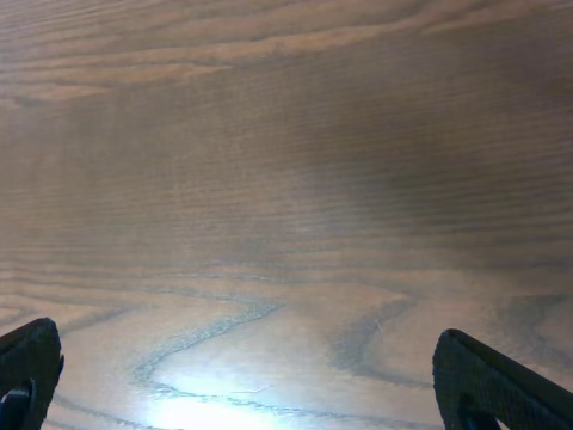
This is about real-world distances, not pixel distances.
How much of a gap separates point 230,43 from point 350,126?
11.8 centimetres

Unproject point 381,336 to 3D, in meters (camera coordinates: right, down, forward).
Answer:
(0.057, 0.074, 0.242)

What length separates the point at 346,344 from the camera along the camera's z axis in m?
0.245

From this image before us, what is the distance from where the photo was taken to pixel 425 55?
0.902ft

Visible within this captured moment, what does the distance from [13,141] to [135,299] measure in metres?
0.190

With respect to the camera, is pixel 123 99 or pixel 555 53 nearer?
pixel 555 53

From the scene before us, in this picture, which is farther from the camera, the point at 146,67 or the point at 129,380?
the point at 146,67

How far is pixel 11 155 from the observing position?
0.317 m

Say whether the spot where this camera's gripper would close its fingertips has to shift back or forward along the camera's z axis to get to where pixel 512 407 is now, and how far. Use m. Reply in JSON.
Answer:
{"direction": "back", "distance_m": 0.023}

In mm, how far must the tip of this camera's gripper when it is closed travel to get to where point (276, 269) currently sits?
167

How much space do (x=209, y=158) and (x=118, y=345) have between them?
151 millimetres

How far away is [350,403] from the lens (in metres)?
0.237

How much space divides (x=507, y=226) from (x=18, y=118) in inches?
15.45

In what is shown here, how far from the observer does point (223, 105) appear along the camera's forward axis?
29.2cm

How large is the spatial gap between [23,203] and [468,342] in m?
0.342

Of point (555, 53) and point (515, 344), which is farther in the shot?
point (555, 53)

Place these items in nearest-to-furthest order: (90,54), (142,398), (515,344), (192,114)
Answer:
(515,344)
(142,398)
(192,114)
(90,54)

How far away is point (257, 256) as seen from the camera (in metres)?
0.265

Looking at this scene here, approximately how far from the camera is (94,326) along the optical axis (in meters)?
0.272

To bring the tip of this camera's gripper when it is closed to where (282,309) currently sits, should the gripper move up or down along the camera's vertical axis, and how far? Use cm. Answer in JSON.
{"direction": "down", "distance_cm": 2.8}

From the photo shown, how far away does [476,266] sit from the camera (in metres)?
0.243

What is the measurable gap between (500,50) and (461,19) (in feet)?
0.113

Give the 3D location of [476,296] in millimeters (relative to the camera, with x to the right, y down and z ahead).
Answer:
(111, 48, 239)

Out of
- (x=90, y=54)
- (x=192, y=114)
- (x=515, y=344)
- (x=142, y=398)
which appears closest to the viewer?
(x=515, y=344)

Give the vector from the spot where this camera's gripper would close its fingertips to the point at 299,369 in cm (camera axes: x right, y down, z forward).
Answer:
(1.7, 6.3, 15.1)

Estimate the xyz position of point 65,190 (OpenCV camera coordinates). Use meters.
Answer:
(-0.182, -0.020, 0.300)

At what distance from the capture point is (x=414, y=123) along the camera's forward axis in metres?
0.266
